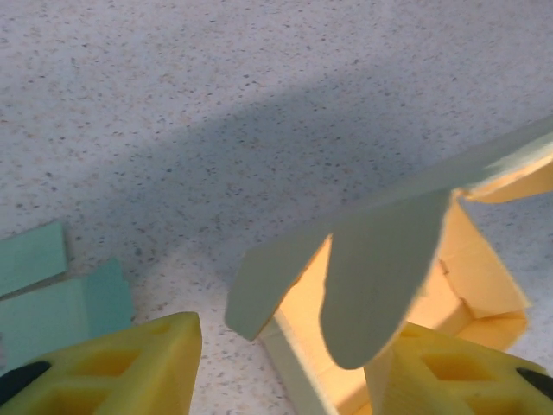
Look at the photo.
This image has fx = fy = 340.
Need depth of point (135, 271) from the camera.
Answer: ~21.5 centimetres
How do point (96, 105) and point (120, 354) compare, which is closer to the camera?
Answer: Point (120, 354)
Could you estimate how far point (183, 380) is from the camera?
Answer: ~8.1 centimetres
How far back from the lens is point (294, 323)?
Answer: ~21.4 centimetres
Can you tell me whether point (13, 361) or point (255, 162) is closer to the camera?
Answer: Point (13, 361)
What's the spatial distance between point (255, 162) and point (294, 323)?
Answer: ~12.0 centimetres
